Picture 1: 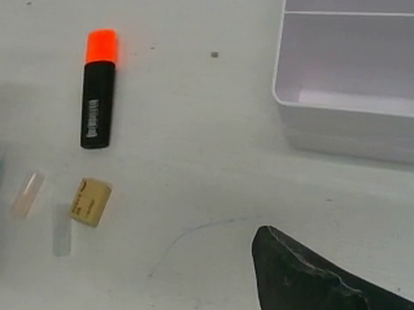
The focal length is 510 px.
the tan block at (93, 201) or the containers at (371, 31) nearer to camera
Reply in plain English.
It's the containers.
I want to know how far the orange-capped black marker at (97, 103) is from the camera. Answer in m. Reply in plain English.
The camera is 0.410m from the orange-capped black marker at (97, 103).
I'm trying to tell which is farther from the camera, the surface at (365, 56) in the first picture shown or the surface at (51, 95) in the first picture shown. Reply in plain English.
I'd go with the surface at (51, 95) in the first picture shown.
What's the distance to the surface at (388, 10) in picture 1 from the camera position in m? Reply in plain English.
Approximately 0.350m.
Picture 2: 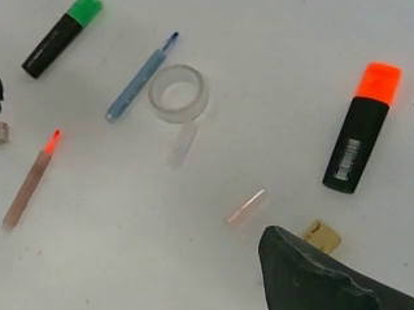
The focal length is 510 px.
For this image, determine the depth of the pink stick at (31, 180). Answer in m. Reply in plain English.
That's 0.461m.
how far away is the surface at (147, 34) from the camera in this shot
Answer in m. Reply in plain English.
The depth is 0.504m.
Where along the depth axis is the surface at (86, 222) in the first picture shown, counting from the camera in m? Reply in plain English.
Close to 0.378m.
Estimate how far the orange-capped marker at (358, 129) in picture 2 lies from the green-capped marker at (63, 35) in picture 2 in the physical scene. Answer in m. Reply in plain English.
Approximately 0.303m.
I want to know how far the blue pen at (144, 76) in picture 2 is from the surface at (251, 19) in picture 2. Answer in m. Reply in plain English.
~0.110m
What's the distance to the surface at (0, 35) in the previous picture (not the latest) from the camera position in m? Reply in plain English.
Estimated at 0.486m.
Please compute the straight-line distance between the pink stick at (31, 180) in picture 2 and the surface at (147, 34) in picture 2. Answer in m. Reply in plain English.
Roughly 0.182m in a straight line.
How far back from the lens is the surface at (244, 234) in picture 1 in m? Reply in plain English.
Estimated at 0.356m.
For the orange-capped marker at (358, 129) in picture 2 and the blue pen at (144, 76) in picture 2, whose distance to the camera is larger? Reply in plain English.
The blue pen is the more distant one.
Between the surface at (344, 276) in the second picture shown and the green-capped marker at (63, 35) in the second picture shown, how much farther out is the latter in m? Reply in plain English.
Estimated 0.407m.
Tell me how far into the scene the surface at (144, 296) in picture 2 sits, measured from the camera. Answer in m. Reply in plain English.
0.399m from the camera.
